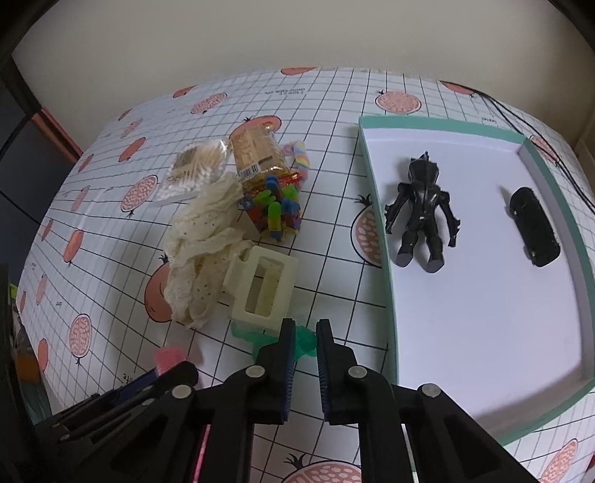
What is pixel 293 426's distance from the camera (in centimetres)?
12.8

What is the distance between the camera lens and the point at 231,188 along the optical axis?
0.574 ft

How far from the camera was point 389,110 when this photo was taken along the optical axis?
265 millimetres

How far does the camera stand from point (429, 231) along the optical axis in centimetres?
15.4

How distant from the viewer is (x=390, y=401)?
57mm

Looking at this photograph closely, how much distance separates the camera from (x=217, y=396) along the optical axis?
6.6cm

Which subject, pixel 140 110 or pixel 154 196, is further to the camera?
pixel 140 110

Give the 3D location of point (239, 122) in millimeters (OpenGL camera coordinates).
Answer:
(-82, 171, -307)

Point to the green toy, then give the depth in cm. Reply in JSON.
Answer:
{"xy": [304, 341], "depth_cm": 14.0}

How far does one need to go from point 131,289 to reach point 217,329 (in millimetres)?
123

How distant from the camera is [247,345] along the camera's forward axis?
16.3cm

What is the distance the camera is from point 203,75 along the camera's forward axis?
443 mm

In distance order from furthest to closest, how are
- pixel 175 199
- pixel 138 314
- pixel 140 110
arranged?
pixel 140 110
pixel 175 199
pixel 138 314

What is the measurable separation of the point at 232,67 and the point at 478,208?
0.535 metres

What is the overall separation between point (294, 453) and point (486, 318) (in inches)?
6.77

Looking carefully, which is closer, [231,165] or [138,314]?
[138,314]

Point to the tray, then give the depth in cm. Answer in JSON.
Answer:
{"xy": [380, 221], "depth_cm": 16.1}

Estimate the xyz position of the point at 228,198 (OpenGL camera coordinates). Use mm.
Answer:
(-50, 31, -166)

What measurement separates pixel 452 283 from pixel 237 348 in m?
0.170
